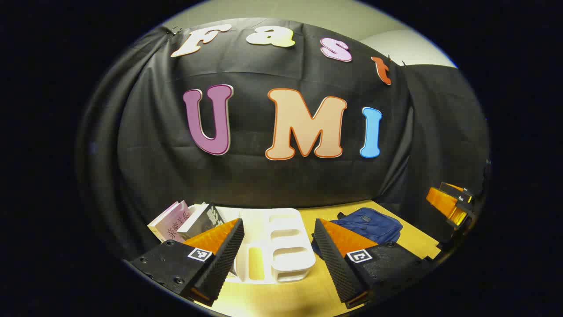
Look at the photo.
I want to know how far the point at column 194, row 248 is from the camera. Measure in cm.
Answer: Approx. 6.5 cm
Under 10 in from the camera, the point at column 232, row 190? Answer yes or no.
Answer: No
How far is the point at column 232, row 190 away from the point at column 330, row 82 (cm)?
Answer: Approx. 68.8 cm
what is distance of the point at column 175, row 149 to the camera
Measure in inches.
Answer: Approx. 18.8 in
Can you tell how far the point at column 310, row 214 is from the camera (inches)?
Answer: Approx. 26.1 in
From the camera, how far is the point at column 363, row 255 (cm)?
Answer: Approx. 6.0 cm
